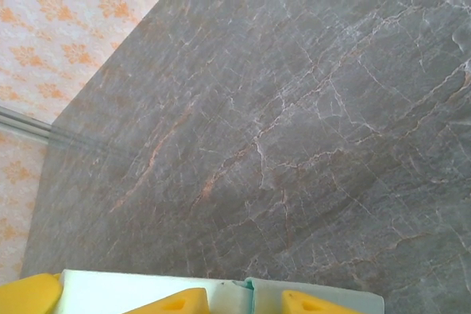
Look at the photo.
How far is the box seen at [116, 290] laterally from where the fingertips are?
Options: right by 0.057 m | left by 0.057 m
left by 0.057 m
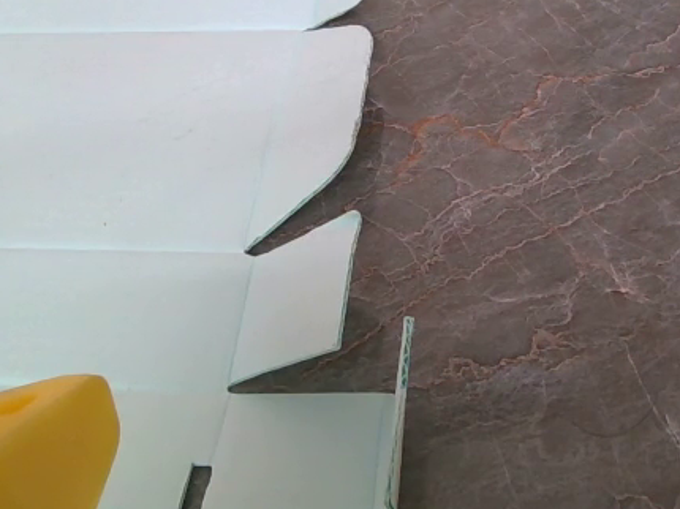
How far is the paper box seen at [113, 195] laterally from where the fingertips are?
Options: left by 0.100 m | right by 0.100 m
left by 0.100 m
